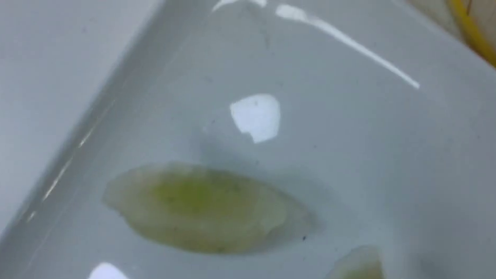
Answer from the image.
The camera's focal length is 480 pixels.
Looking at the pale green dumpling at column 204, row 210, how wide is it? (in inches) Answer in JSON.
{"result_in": 1.4}
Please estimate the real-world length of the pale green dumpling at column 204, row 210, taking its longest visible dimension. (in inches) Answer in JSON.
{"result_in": 3.1}
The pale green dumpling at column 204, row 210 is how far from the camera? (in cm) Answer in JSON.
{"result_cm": 20.2}
